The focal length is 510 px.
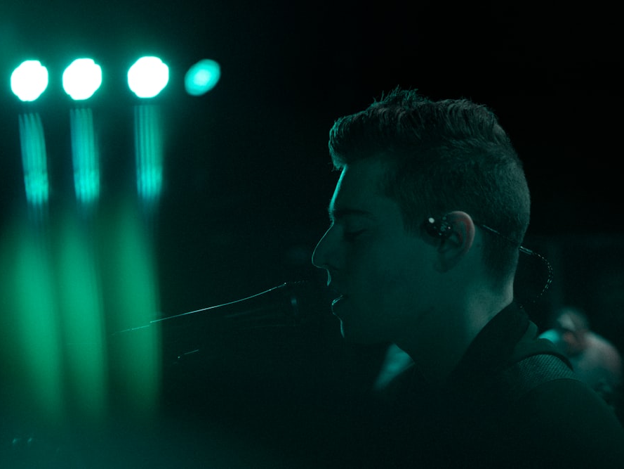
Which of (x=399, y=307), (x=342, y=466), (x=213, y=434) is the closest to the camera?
(x=399, y=307)

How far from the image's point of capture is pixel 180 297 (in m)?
3.15

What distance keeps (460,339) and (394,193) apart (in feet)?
1.16

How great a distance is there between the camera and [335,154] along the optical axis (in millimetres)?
1327

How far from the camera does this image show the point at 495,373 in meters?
1.03

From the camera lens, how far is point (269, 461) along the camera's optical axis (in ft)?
8.40

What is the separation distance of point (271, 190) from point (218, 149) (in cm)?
39

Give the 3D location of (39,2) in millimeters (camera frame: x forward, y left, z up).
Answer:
(2615, 1391, 1183)

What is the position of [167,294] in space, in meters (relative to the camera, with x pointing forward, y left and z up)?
(3.13, 0.88, -0.37)

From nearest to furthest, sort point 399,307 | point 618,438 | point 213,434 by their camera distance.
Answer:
point 618,438 → point 399,307 → point 213,434

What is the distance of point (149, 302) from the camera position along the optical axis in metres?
3.16

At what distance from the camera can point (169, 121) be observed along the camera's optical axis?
2.89 m

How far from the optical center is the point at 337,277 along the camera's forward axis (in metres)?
1.17

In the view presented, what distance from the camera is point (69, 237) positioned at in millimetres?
3038

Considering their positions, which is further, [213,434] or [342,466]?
[213,434]

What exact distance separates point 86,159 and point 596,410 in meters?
2.86

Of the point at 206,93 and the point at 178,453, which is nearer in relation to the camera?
the point at 178,453

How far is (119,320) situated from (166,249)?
20.2 inches

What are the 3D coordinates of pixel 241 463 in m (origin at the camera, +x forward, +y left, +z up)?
(2.69, 0.37, -1.20)

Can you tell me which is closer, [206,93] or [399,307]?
[399,307]

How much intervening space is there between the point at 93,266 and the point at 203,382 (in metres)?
0.97

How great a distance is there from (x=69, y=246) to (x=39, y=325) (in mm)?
527

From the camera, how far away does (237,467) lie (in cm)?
263
